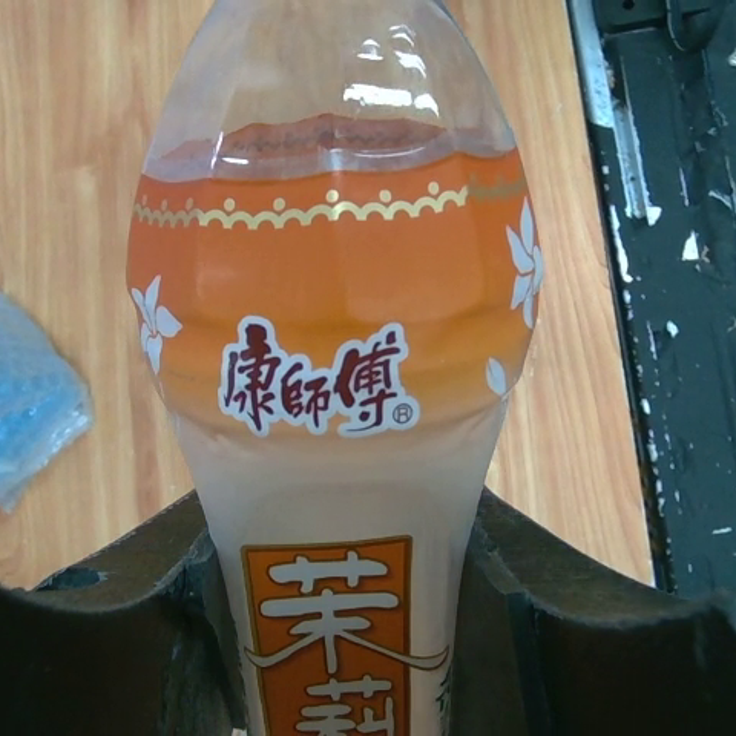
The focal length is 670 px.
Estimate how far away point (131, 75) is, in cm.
40.4
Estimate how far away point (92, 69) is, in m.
0.408
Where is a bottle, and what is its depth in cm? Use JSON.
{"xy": [338, 259], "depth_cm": 6.7}
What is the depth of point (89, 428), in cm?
38.2
